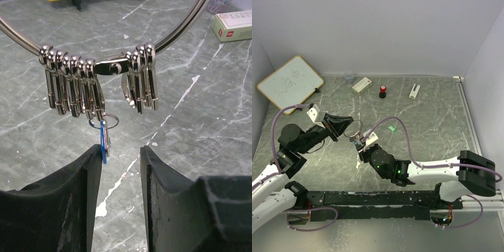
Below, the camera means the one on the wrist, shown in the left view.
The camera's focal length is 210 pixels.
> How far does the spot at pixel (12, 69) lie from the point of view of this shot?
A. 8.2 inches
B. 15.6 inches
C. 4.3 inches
B
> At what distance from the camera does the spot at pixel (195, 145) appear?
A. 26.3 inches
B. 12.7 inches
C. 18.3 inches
B
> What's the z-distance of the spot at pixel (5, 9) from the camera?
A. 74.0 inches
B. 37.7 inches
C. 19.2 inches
C
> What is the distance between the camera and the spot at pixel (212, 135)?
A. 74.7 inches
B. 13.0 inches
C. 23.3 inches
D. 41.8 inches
B
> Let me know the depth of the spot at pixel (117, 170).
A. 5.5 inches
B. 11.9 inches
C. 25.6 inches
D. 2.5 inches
B
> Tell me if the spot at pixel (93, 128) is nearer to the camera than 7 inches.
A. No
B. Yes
A
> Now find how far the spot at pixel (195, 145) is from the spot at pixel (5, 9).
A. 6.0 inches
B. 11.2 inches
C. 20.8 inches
C
